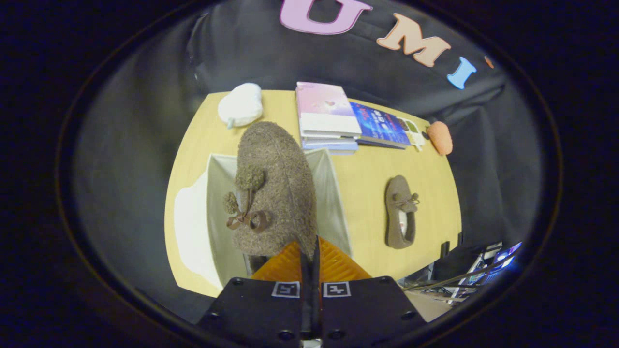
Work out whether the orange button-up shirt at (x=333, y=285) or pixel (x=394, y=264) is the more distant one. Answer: not found
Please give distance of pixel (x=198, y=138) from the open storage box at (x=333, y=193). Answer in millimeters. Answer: 436 mm
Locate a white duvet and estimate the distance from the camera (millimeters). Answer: no white duvet visible
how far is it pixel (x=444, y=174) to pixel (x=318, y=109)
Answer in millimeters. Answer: 655 mm
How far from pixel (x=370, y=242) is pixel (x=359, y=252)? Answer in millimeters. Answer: 40 mm
